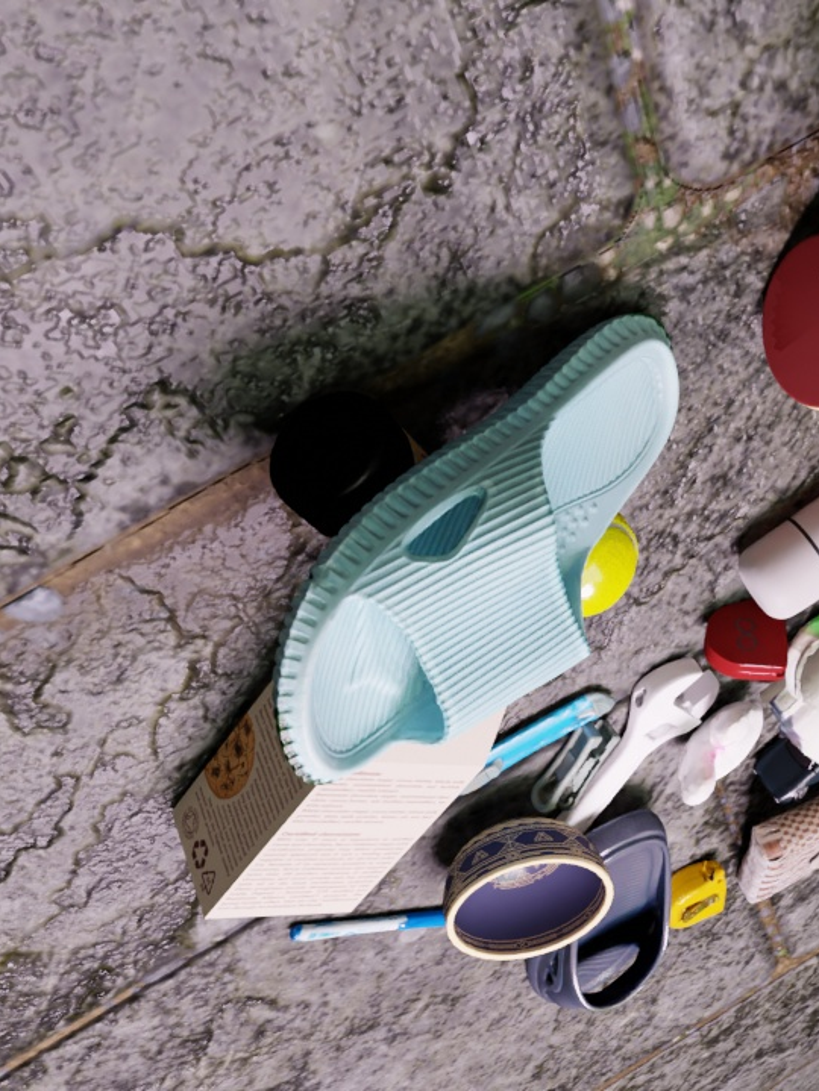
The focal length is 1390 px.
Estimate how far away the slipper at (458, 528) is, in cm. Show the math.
Opposite edges: (277, 721), (678, 406)
True size across the view ≈ 22.6 cm
Size in pixels = sqrt((678 - 277)^2 + (721 - 406)^2) = 510 px
Depth = focal length * true size / size in pixels = 1390 * 22.6 / 510 = 61.6 cm
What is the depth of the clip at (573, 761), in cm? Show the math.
Opposite edges: (606, 717), (538, 813)
True size across the view ≈ 7.8 cm
Size in pixels = sqrt((606 - 538)^2 + (813 - 717)^2) = 118 px
Depth = focal length * true size / size in pixels = 1390 * 7.8 / 118 = 91.9 cm
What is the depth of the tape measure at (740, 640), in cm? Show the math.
Opposite edges: (703, 642), (788, 642)
True size across the view ≈ 5.4 cm
Size in pixels = 788 - 703 = 85 px
Depth = focal length * true size / size in pixels = 1390 * 5.4 / 85 = 88.3 cm
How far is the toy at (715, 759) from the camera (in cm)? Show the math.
Opposite edges: (765, 705), (679, 796)
True size across the view ≈ 8.7 cm
Size in pixels = sqrt((765 - 679)^2 + (796 - 705)^2) = 125 px
Depth = focal length * true size / size in pixels = 1390 * 8.7 / 125 = 96.7 cm
